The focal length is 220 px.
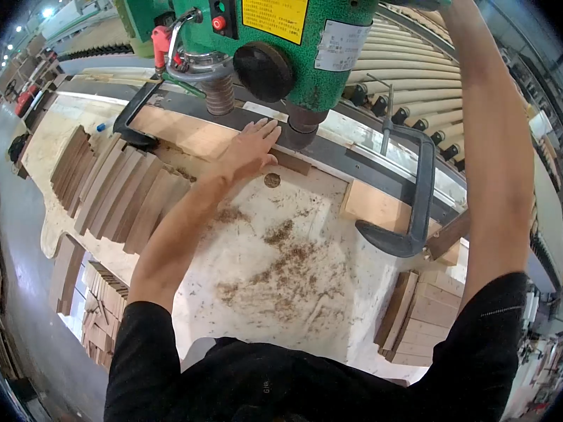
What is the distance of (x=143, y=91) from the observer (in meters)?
0.460

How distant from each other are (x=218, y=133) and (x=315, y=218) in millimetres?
283

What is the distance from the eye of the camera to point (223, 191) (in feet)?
1.153

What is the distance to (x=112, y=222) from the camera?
11.71 inches

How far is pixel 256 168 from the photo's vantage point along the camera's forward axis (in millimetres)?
394

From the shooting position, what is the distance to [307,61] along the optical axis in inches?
7.10

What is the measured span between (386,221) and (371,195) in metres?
0.066

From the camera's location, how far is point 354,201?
0.426 meters

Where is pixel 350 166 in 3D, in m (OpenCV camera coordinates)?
(0.151, -0.098, 0.454)

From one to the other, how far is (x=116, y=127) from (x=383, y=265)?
75.6cm

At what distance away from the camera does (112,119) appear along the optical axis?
1.562 feet

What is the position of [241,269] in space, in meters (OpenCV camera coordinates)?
(-0.079, 0.116, 0.416)

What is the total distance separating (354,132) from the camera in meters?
0.542

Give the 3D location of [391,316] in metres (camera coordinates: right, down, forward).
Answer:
(0.237, 0.226, 0.380)

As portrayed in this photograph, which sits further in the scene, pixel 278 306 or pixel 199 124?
pixel 199 124

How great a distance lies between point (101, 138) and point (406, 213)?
85.7 centimetres

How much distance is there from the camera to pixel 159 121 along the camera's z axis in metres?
0.457

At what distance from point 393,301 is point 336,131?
443 millimetres

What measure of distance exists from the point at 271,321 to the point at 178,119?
1.683ft
